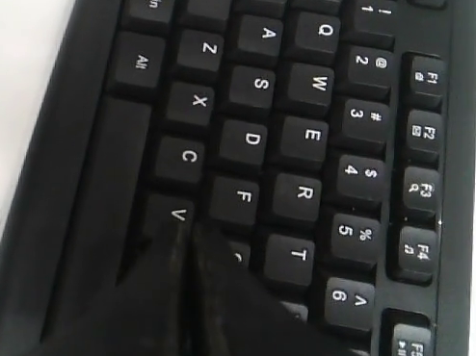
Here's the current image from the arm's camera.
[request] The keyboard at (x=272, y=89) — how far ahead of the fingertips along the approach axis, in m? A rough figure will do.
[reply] It's 0.05 meters.
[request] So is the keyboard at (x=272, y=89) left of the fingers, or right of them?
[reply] Right, I think.
